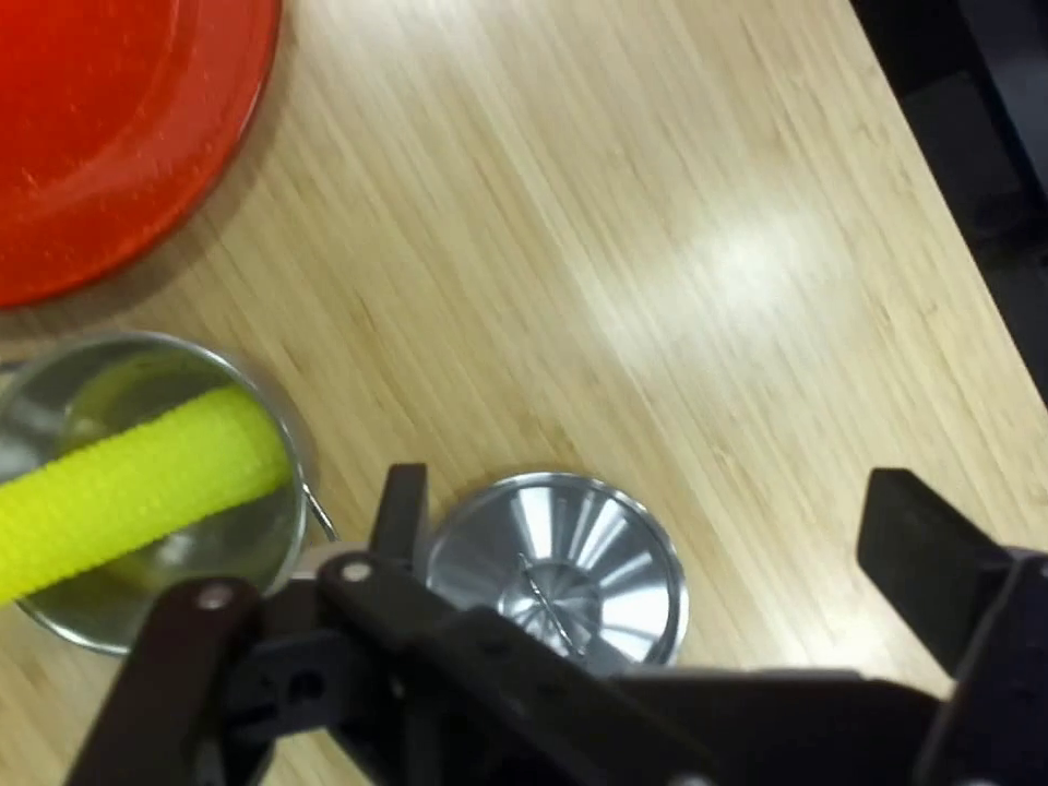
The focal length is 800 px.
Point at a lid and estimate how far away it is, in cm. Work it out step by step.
Location: (552, 552)
Opposite edges: (455, 507), (686, 621)
Apparent size = √((686 - 455)² + (621 - 507)²) = 258 px
True size ≈ 11.2 cm
Depth = focal length · true size / apparent size = 800 · 11.2 / 258 = 34.7 cm
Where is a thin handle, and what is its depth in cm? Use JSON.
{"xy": [0, 369], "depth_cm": 33.5}
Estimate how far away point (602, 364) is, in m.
0.339
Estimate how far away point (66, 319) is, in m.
0.332
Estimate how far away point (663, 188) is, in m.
0.331
